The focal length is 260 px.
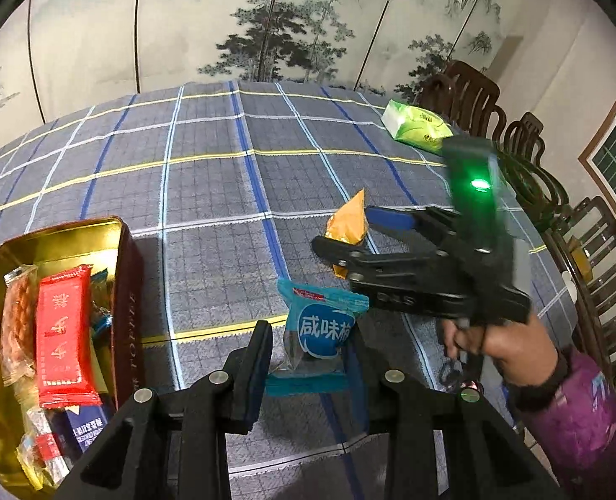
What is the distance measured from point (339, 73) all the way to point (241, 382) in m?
1.257

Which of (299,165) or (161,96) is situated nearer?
(299,165)

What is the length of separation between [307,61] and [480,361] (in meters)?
1.145

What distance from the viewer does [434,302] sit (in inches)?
5.22

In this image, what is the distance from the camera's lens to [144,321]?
0.560 ft

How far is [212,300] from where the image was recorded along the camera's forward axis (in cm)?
19.6

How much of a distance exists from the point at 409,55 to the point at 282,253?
1.342 m

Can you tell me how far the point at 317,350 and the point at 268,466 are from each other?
0.400 feet

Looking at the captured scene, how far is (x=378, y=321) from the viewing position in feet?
0.718

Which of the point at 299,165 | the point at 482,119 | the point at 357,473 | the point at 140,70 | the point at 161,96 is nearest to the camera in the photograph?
the point at 357,473

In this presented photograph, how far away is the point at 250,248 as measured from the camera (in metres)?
0.233

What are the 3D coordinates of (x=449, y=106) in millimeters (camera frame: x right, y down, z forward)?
(736, -767, 1054)

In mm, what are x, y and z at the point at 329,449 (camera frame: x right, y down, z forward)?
(16, 146, 148)

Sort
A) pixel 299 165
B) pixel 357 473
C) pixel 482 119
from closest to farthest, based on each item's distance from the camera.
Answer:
1. pixel 357 473
2. pixel 299 165
3. pixel 482 119

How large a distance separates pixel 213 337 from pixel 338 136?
1.141 ft

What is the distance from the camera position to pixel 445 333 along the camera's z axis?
0.186 m

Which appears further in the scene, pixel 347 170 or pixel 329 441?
pixel 347 170

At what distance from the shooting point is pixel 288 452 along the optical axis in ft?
0.465

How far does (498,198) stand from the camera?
10.6cm

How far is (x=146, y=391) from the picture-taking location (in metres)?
0.061

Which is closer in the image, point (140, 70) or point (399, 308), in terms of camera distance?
point (399, 308)

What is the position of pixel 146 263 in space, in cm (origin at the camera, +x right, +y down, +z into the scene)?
(-14.5, 1.0, 19.9)

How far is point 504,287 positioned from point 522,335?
0.042 metres
